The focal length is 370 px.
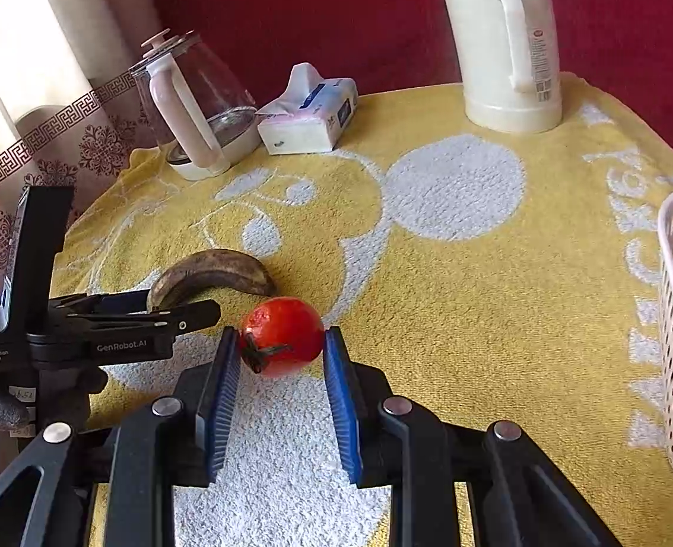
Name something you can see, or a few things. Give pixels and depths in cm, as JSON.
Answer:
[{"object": "banana", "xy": [218, 274], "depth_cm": 27.4}, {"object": "red tomato", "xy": [283, 336], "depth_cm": 12.8}]

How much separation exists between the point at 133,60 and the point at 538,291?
1039mm

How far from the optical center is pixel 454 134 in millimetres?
365

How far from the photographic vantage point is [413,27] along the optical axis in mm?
723

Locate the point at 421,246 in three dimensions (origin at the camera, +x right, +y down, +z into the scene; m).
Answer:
(0.063, -0.019, 0.265)

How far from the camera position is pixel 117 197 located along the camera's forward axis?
1.559 ft

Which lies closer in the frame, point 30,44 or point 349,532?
point 349,532

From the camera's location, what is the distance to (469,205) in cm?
28.0

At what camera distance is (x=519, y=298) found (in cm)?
21.0

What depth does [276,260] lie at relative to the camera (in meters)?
0.30

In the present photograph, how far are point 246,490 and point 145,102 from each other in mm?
466

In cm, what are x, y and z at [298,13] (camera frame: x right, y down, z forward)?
(-7.5, -67.4, 77.5)

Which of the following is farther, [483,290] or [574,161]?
[574,161]

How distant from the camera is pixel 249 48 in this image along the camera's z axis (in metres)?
0.87

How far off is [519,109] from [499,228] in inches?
6.52

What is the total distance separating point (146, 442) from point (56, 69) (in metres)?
0.89

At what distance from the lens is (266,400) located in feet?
0.69

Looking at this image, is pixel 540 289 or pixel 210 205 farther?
pixel 210 205
